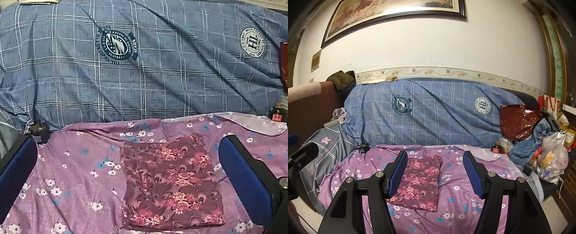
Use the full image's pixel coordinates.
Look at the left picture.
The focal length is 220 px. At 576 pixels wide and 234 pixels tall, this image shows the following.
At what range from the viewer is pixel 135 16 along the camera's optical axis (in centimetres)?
68.2

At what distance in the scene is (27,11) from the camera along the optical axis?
2.077 ft

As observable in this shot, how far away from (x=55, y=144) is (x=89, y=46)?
34.0cm

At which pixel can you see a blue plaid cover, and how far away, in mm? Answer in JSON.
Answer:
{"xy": [139, 59], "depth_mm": 696}

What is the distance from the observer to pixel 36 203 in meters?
0.416

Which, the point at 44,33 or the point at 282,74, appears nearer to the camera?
the point at 44,33

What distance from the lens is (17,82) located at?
0.643 m

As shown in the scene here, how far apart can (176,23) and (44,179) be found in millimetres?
643

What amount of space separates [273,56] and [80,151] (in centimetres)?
82.9

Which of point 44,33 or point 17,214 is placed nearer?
point 17,214

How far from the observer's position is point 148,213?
40.0cm

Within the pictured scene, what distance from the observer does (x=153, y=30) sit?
69.1 cm

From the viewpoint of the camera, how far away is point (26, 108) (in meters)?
0.647

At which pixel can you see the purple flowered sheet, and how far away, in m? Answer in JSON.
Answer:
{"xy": [83, 195], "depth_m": 0.453}

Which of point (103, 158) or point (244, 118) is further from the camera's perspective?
point (244, 118)

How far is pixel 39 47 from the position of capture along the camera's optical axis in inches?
25.40

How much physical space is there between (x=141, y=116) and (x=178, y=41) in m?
0.289

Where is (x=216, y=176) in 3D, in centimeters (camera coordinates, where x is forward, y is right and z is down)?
(51.7, 18.4, 15.9)

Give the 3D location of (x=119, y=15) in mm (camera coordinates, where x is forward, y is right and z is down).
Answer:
(675, -82, -346)
